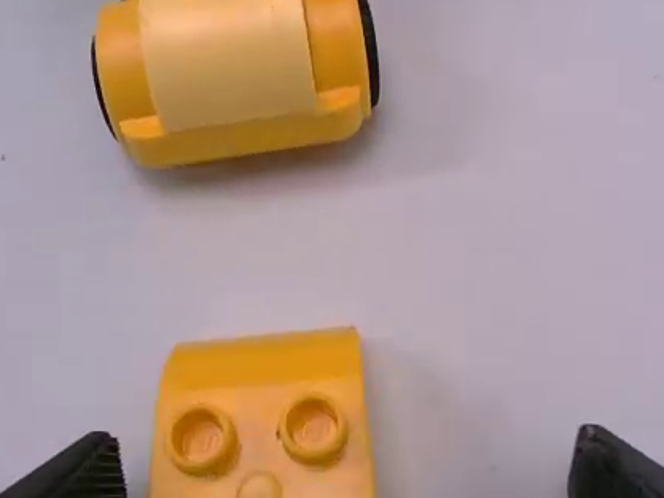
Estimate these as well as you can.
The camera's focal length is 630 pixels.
What's nearer the camera in this picture, the brick @ (260, 482) or the spot at (153, 194)?
brick @ (260, 482)
If you measured from the camera, would the spot at (416, 390) or the spot at (395, 155) be closer?
spot at (416, 390)
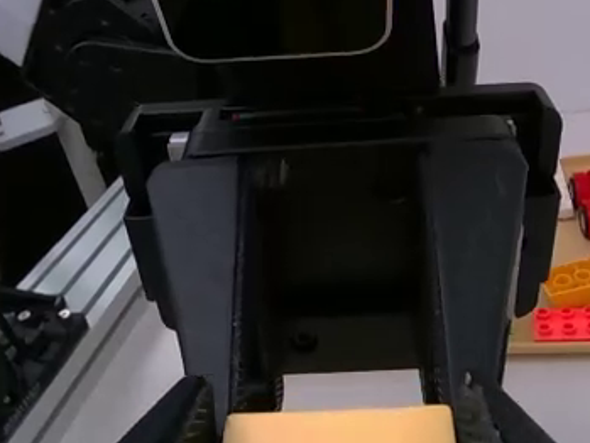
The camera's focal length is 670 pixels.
What's nearer the camera in this picture, the spot at (546, 267) or the orange studded brick @ (589, 278)?
spot at (546, 267)
If you measured from the camera, would the spot at (88, 215) or the spot at (0, 350) be closer?
spot at (0, 350)
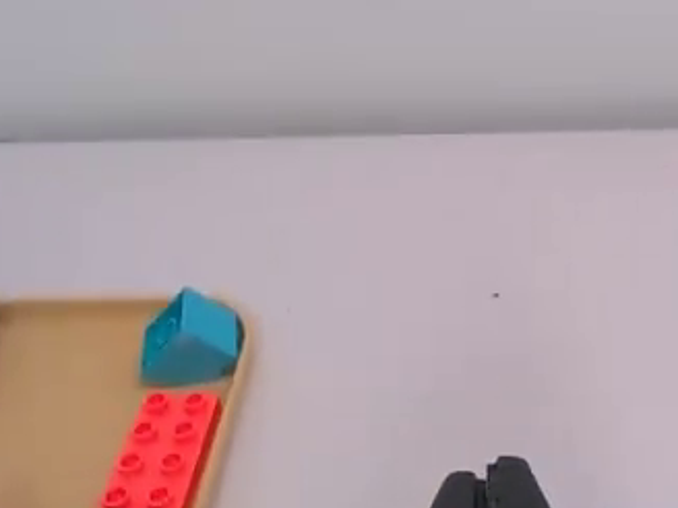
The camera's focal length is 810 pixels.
What's nearer the camera in this picture, the spot at (404, 364) or the spot at (461, 38)?
spot at (404, 364)
If you measured from the camera, would the spot at (23, 149) or the tan tray @ (48, 426) be closer?
tan tray @ (48, 426)
